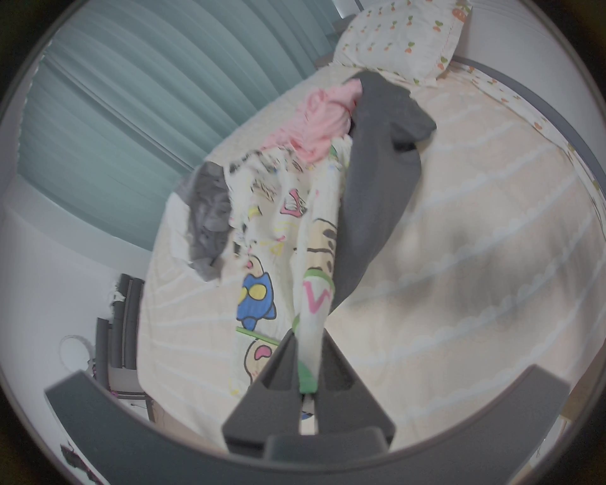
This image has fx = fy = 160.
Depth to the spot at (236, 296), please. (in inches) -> about 12.0 in
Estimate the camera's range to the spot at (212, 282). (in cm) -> about 34.3 cm
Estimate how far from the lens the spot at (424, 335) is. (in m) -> about 0.137 m
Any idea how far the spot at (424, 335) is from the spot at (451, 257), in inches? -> about 3.7 in
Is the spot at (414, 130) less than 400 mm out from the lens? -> yes
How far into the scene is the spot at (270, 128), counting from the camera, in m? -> about 0.553 m
